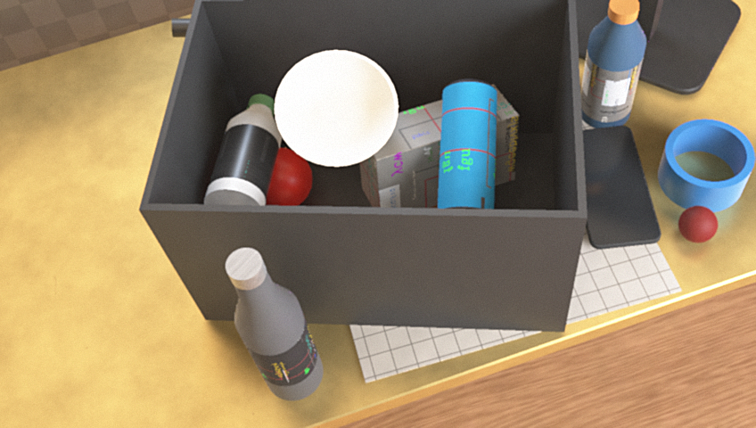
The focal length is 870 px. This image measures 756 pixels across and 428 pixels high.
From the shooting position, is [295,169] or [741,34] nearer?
[295,169]

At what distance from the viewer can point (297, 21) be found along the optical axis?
0.901 metres

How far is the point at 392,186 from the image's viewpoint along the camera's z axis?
866 millimetres

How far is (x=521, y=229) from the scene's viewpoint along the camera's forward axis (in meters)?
0.729

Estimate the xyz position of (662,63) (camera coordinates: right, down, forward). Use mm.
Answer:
(346, -182, 1057)

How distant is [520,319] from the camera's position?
87.4 centimetres

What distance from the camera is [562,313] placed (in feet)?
2.804

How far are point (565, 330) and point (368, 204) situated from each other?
0.262 m

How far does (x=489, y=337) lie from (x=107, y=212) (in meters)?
0.473

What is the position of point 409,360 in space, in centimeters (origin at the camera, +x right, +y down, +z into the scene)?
(3.2, 15.0, 89.0)

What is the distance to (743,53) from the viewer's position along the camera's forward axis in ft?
3.498

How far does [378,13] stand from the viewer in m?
0.882

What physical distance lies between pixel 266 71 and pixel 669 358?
1152 mm

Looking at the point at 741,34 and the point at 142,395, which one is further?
the point at 741,34

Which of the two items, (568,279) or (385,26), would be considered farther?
(385,26)

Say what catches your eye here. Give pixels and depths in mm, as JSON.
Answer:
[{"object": "bowl", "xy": [336, 108], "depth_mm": 862}]

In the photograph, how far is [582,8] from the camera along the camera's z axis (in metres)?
1.118

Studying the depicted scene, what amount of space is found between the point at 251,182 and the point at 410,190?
0.522 feet
